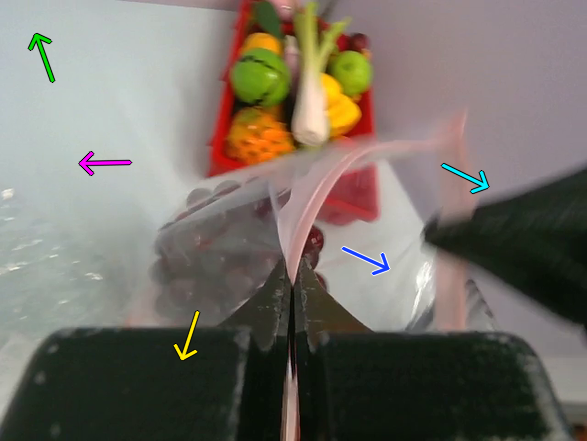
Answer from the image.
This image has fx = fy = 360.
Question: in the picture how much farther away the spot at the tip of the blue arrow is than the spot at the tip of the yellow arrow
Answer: about 62.5cm

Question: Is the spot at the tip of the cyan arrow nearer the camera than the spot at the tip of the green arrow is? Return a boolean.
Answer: false

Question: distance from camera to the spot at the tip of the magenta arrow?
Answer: about 43.2cm

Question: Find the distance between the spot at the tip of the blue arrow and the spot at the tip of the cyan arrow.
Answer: about 26.1cm

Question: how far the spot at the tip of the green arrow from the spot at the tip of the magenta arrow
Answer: about 18.8cm

